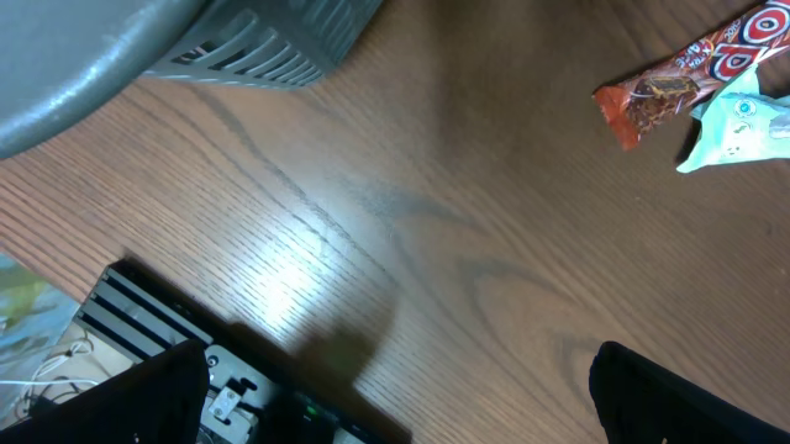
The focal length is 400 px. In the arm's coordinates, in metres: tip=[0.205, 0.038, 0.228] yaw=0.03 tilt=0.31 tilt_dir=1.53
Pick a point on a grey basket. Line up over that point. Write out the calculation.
Grey basket: pixel (264, 43)
Where the gripper would land: (391, 221)
Error right in the image ≈ -0.046 m
Error up in the image ≈ 0.089 m
Image right, in the arm's axes = (cos(yaw), sin(yaw)) = (cos(0.03), sin(0.03)) = (1.000, 0.030)
Image up, in the arm's axes = (-sin(yaw), cos(yaw)) = (-0.030, 1.000)
Move = error right × image right + error up × image up = -0.046 × (1.000, 0.030) + 0.089 × (-0.030, 1.000) = (-0.049, 0.088) m
Target = tip + move = (0.205, 0.038) + (-0.049, 0.088) = (0.156, 0.126) m
Distance to move = √((-0.049)² + 0.088²) = 0.101 m
Lined up already (within 0.02 m)? 0.101 ≥ 0.02, so no
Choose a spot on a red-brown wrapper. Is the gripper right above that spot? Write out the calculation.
Red-brown wrapper: pixel (646, 99)
Where the gripper would land: (391, 221)
Error right in the image ≈ 0.194 m
Error up in the image ≈ 0.099 m
Image right, in the arm's axes = (cos(yaw), sin(yaw)) = (cos(0.03), sin(0.03)) = (1.000, 0.030)
Image up, in the arm's axes = (-sin(yaw), cos(yaw)) = (-0.030, 1.000)
Move = error right × image right + error up × image up = 0.194 × (1.000, 0.030) + 0.099 × (-0.030, 1.000) = (0.191, 0.105) m
Target = tip + move = (0.205, 0.038) + (0.191, 0.105) = (0.396, 0.143) m
Distance to move = √(0.191² + 0.105²) = 0.218 m
Lined up (within 0.02 m)? 0.218 ≥ 0.02, so no
